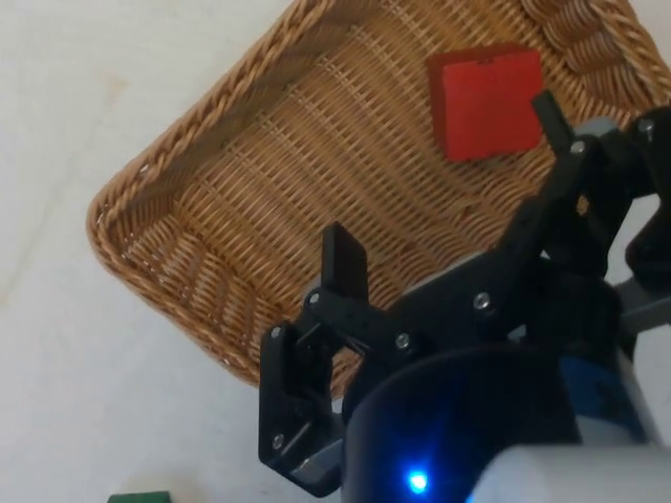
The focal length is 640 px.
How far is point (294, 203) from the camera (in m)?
0.41
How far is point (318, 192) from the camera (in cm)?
40.3
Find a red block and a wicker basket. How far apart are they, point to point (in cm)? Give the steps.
Red block: at (484, 101), depth ≈ 32.7 cm
Wicker basket: at (158, 177), depth ≈ 35.4 cm
Offset across the image ≈ 17.8 cm
Depth offset = 35.4 - 32.7 = 2.7 cm
Total distance = √(offset across the image² + depth offset²) = √(17.8² + 2.7²) = 18.0 cm
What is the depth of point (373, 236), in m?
0.42
